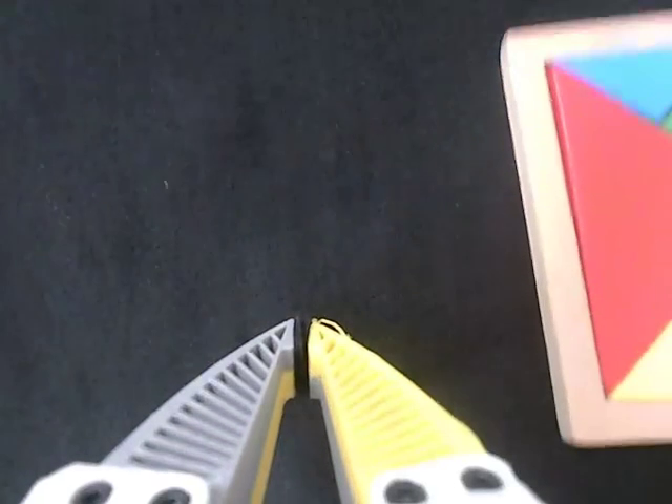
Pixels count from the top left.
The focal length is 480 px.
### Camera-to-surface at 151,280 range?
14.4cm.

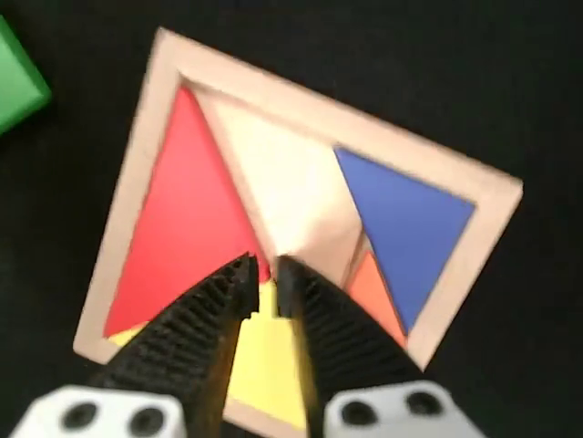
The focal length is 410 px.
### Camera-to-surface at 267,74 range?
13.3cm.

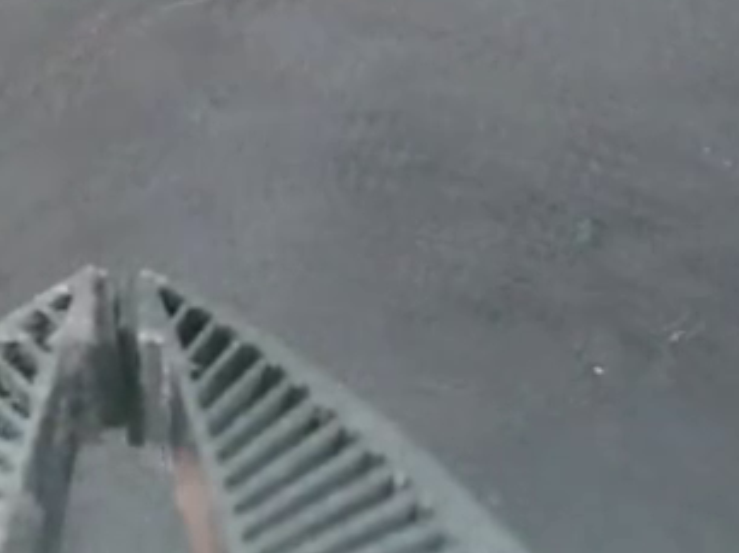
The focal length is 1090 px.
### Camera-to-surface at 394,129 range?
17.5cm.

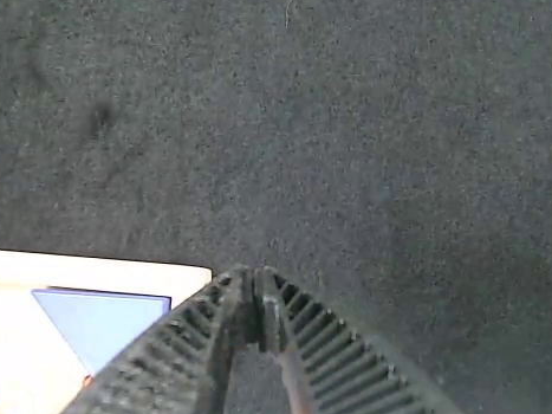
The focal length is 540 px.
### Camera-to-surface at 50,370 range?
17.9cm.

